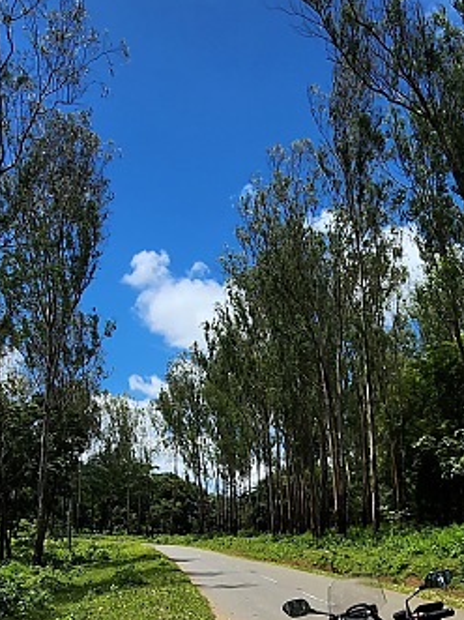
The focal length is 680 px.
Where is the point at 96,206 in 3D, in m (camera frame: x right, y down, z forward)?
(-4.55, -3.25, 25.96)

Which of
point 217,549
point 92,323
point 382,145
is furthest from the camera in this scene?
point 217,549

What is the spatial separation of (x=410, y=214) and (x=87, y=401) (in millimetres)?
21413

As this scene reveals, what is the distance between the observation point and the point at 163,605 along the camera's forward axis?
1200 cm

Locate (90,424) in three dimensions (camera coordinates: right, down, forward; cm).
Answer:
(-730, 624, 3664)

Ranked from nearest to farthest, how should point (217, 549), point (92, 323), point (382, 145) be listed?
point (382, 145) → point (92, 323) → point (217, 549)

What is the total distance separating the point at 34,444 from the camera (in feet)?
101

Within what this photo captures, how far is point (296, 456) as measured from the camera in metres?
34.3

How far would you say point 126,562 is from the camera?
25.8m

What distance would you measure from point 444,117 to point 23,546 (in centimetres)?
2574

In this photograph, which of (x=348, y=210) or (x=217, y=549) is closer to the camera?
(x=348, y=210)

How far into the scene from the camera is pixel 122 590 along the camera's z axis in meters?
15.6

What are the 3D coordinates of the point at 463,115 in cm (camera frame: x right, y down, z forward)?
(557, -446, 1704)

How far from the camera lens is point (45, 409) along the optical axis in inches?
950

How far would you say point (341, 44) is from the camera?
58.1 ft

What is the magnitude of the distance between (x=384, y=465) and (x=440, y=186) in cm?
1969

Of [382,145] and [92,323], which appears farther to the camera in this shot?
[92,323]

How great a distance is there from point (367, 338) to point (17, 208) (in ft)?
39.0

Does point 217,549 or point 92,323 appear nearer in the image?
point 92,323

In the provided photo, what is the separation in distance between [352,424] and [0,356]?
667 inches

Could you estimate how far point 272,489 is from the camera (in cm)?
3920

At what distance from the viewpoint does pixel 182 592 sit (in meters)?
14.6

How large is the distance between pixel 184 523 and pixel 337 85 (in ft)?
196
